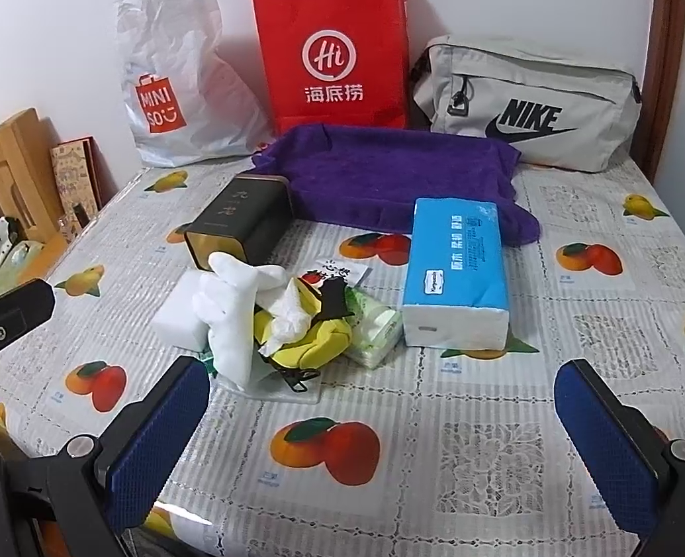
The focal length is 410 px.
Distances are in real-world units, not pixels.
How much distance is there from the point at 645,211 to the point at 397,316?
409 mm

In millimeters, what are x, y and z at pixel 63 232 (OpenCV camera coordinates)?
(-686, -93, 825)

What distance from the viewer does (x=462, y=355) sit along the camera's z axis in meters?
0.34

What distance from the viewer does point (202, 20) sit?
49.5cm

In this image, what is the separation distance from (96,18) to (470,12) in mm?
789

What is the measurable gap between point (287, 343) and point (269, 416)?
0.217 feet

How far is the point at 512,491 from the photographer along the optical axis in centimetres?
24.2

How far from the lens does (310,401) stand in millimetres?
324

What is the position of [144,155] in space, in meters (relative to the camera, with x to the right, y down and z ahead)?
(-0.380, -0.221, 0.684)

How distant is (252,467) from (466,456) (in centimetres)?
16.0

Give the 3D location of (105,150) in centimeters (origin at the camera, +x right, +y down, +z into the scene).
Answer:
(-61.1, -30.6, 87.4)

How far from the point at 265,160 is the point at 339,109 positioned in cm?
16.4

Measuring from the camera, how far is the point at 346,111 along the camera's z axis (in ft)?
2.04

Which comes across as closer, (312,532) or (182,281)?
(312,532)

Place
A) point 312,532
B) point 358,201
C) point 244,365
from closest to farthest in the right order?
point 312,532
point 244,365
point 358,201

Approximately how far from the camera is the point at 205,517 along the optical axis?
0.26m

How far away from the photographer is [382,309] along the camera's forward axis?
35.1cm

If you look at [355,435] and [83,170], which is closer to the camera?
[355,435]

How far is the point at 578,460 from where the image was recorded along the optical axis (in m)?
0.25

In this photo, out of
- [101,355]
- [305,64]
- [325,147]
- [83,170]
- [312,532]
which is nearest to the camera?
[312,532]

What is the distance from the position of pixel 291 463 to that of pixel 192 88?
1.732ft

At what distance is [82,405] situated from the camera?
1.088 feet

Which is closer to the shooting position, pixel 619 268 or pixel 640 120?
pixel 619 268
